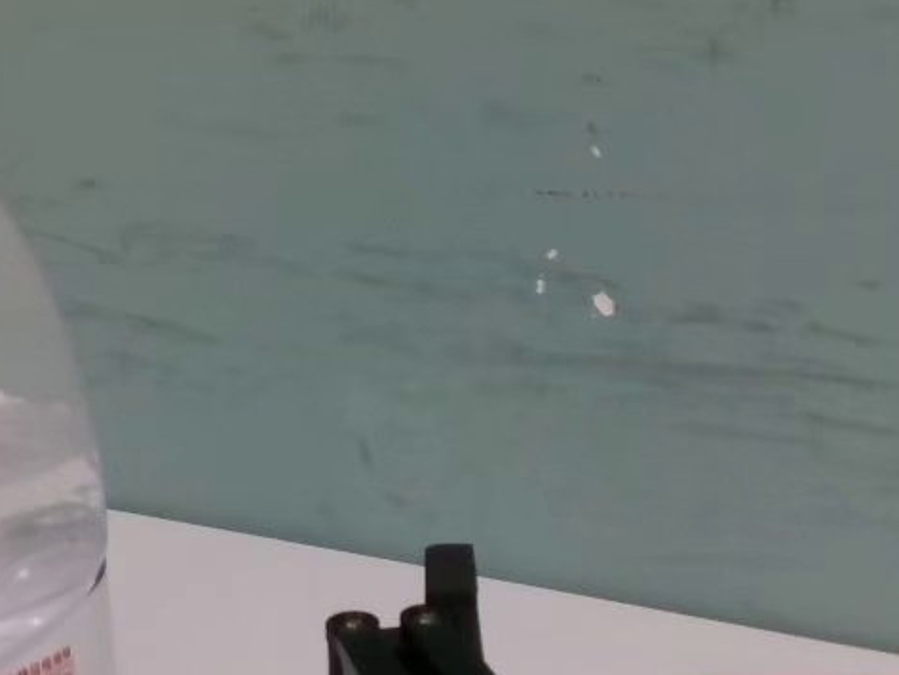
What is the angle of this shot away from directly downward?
76°
